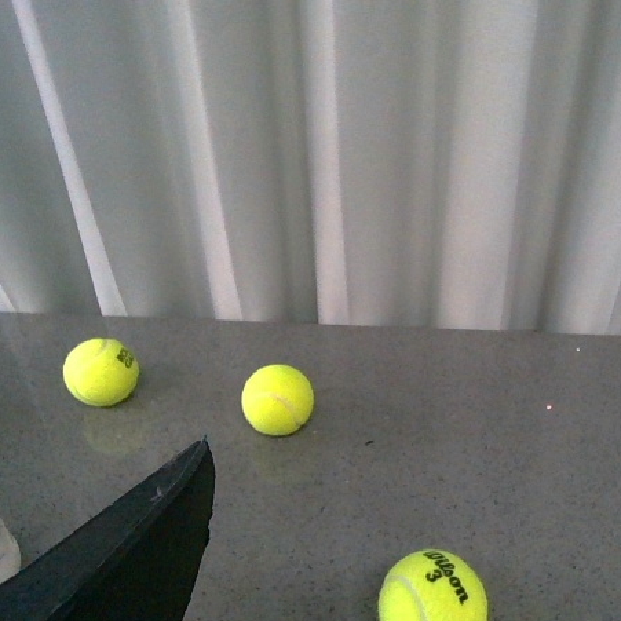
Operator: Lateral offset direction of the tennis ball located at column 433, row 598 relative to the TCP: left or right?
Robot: I'd say right.
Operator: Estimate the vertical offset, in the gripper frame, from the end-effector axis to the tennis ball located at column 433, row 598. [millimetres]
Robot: The gripper should go 220 mm down.
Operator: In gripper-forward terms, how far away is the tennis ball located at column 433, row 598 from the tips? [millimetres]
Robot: Looks like 122 mm.
